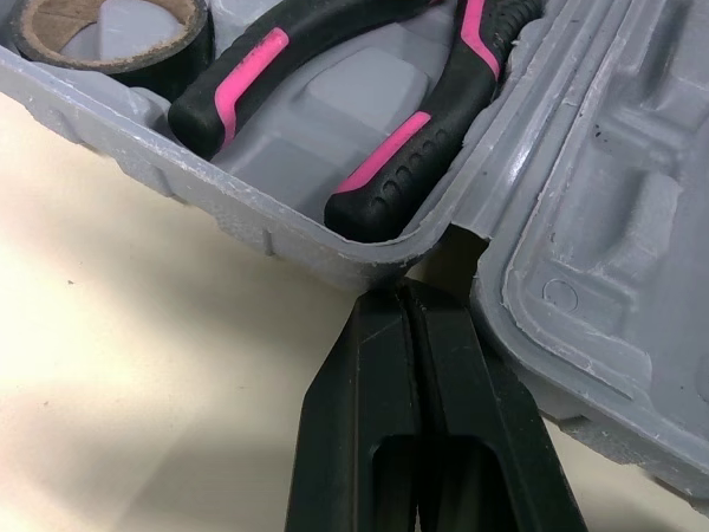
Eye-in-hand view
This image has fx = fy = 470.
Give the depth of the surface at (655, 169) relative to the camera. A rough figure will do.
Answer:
Roughly 5 in from the viewpoint.
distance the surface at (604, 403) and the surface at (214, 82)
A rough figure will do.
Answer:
4 in or so.
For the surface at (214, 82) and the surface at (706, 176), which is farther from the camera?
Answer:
Looks like the surface at (706, 176).
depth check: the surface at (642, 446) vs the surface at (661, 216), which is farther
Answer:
The surface at (661, 216) is more distant.
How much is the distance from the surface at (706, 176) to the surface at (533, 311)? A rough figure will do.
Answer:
Looks like 3 in.
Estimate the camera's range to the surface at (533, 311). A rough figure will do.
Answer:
The camera is 3 in from the surface at (533, 311).
